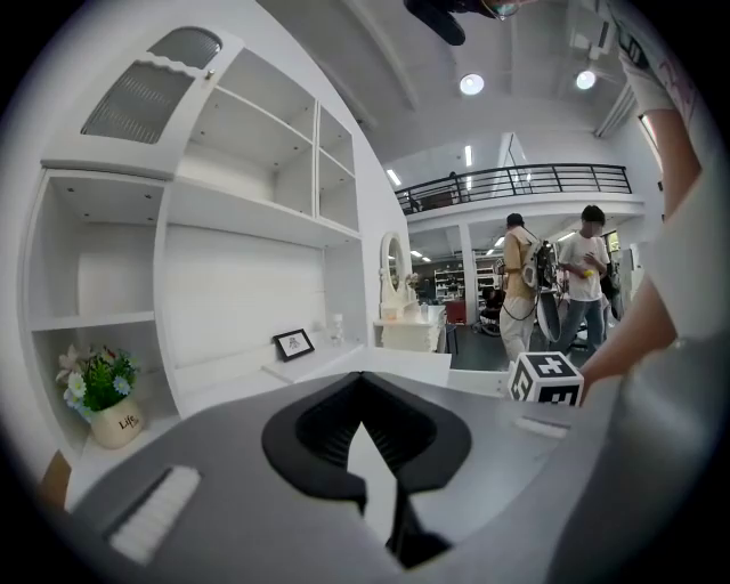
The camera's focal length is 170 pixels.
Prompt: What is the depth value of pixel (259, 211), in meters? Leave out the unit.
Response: 0.402

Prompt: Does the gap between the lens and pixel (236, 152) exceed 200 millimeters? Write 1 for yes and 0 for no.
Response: 1

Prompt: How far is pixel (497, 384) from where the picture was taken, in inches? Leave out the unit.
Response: 18.5

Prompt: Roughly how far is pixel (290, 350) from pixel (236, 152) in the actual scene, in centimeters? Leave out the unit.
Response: 79.7

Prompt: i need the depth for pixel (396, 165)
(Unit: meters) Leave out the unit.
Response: 4.761

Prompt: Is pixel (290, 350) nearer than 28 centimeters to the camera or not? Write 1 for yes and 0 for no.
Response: 0

